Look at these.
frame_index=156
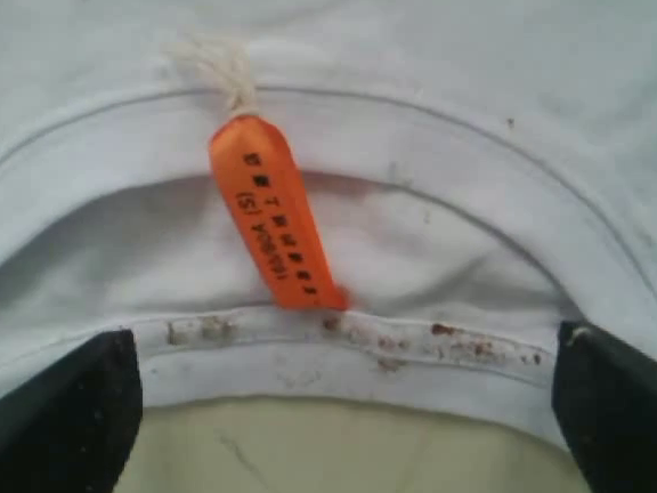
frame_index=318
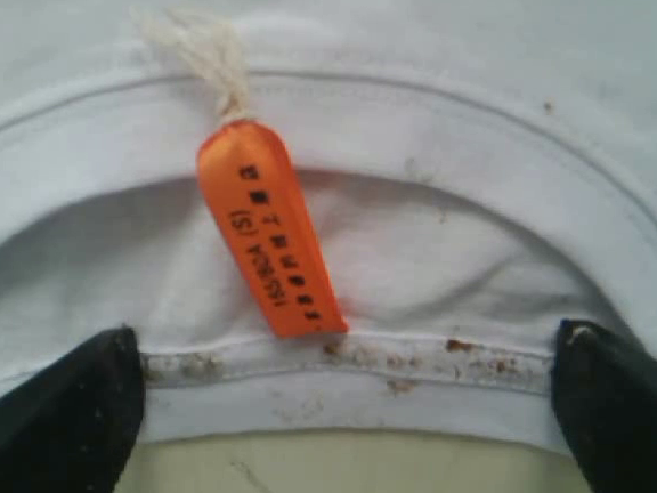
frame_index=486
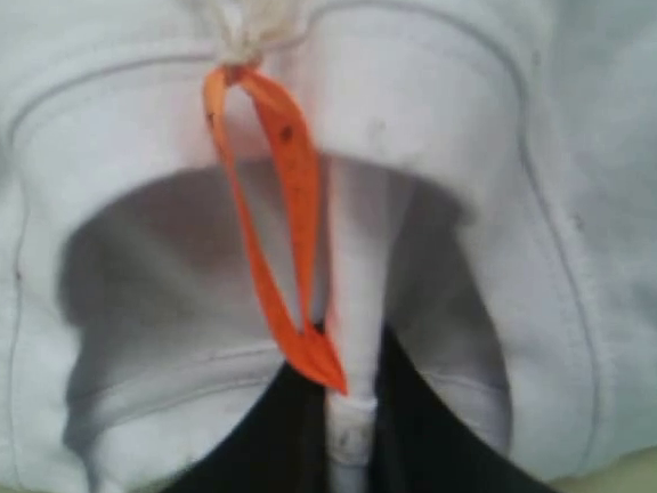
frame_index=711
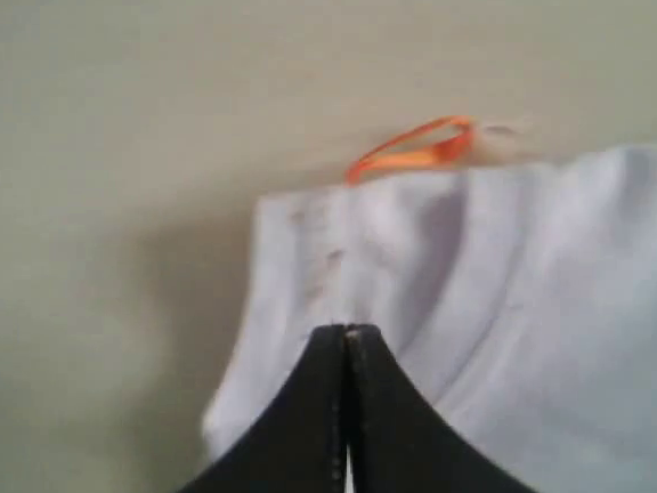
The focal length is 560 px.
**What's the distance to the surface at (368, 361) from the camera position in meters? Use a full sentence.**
The surface at (368, 361) is at a depth of 0.098 meters.

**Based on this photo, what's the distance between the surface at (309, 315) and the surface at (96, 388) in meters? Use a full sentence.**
The real-world distance between the surface at (309, 315) and the surface at (96, 388) is approximately 0.077 meters.

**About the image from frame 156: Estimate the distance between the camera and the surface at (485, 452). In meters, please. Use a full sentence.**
Looking through the camera, the surface at (485, 452) is about 0.157 meters away.

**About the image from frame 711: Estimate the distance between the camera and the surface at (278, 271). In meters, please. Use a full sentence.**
The surface at (278, 271) appears at a camera distance of 0.202 meters.

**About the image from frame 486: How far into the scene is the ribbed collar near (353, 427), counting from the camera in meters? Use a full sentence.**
Relative to the camera, the ribbed collar near (353, 427) sits at a depth of 0.091 meters.

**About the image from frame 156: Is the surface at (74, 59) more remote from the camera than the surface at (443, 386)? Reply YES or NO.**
NO

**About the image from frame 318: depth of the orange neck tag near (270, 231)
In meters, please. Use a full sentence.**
The distance between the lens and the orange neck tag near (270, 231) is 0.097 meters.

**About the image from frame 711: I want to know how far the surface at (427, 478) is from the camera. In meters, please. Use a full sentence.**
The depth of the surface at (427, 478) is 0.066 meters.

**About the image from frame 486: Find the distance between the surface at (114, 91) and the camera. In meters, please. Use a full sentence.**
In camera coordinates, the surface at (114, 91) has a depth of 0.103 meters.

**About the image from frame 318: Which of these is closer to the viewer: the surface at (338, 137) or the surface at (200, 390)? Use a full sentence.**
Between the surface at (338, 137) and the surface at (200, 390), the lens is nearest to the surface at (338, 137).

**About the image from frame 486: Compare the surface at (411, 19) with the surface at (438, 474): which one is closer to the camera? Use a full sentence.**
Of the surface at (411, 19) and the surface at (438, 474), the shallower in depth is the surface at (438, 474).

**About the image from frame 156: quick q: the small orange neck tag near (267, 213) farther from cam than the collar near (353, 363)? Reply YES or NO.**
NO

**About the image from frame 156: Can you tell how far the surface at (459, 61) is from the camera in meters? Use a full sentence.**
Measured from the camera, the surface at (459, 61) is 0.120 meters away.

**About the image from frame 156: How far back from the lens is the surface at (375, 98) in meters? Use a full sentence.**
The range from the camera to the surface at (375, 98) is 0.124 meters.

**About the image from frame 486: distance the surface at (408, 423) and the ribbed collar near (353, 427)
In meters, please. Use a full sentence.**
The estimated distance from the ribbed collar near (353, 427) to the surface at (408, 423) is 0.014 meters.

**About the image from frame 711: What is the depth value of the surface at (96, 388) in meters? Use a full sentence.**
Along the camera's viewing axis, the surface at (96, 388) is 0.199 meters out.

